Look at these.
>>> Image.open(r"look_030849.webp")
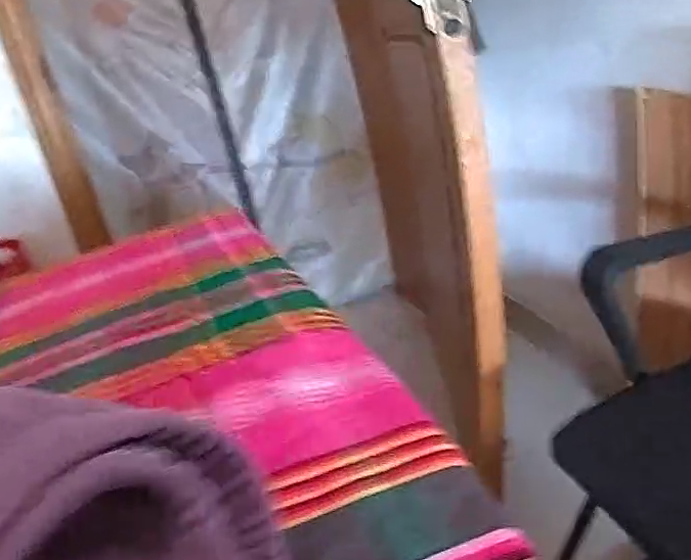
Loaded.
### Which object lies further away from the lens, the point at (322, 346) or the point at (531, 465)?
point at (531, 465)

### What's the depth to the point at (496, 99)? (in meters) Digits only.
1.44

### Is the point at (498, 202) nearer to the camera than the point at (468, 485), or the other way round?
point at (468, 485)

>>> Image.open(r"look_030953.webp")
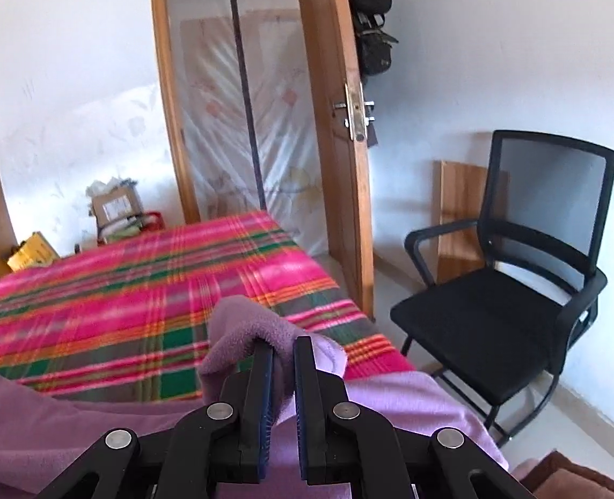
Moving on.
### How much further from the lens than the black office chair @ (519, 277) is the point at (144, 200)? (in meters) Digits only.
0.50

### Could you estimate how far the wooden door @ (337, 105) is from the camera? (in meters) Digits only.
0.96

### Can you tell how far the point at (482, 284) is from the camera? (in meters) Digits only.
0.92

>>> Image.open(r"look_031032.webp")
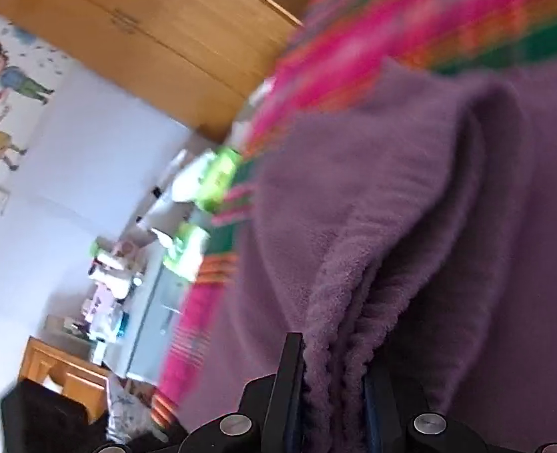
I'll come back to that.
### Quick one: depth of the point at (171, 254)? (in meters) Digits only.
0.75

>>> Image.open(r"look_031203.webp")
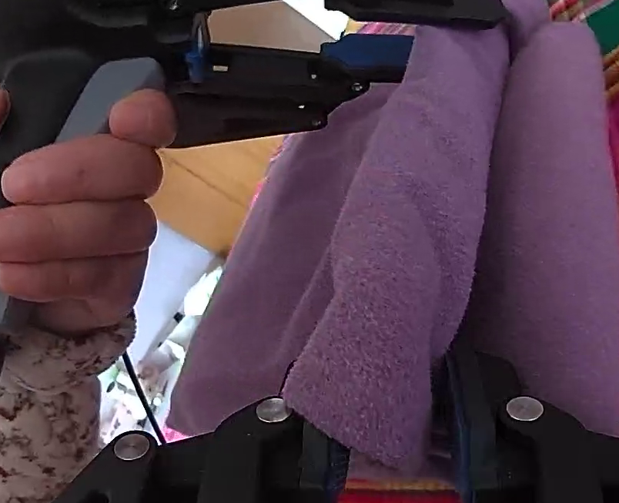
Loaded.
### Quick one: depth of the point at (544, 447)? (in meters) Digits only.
0.07

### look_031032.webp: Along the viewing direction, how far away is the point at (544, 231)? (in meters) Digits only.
0.12

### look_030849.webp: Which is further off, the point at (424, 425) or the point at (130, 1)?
point at (130, 1)

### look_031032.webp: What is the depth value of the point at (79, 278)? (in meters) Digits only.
1.42

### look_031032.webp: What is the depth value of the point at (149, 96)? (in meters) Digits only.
1.60

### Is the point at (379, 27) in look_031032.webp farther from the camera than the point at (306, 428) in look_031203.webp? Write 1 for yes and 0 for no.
1

